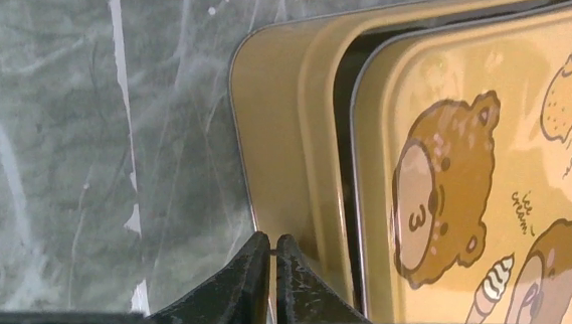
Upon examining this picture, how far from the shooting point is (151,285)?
158 millimetres

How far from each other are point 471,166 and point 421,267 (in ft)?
0.116

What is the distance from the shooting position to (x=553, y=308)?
0.203 metres

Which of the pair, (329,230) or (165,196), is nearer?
(329,230)

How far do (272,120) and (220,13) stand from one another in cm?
4.4

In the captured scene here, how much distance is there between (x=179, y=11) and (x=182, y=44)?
1.0 cm

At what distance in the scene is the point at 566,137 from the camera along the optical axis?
0.165 metres

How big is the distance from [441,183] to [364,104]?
0.037 metres

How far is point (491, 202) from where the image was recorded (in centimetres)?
14.7

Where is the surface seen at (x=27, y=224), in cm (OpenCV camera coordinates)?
(-7.9, 1.9, 13.2)

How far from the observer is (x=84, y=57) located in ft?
0.432

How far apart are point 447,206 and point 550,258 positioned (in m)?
0.089

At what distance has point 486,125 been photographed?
135mm

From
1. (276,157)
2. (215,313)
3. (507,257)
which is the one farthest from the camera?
(507,257)

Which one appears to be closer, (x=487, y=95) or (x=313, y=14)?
(x=487, y=95)

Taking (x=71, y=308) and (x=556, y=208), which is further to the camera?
(x=556, y=208)

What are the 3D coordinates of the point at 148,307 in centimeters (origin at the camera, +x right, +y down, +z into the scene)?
(-5.1, 5.4, 15.9)

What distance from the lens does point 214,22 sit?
0.494 ft

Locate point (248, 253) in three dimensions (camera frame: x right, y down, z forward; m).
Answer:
(-0.010, 0.025, 0.118)

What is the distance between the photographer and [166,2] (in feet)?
0.463

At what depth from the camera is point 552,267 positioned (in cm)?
19.0

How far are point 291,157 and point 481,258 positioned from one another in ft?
0.261

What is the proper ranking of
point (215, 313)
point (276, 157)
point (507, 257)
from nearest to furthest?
point (215, 313)
point (276, 157)
point (507, 257)
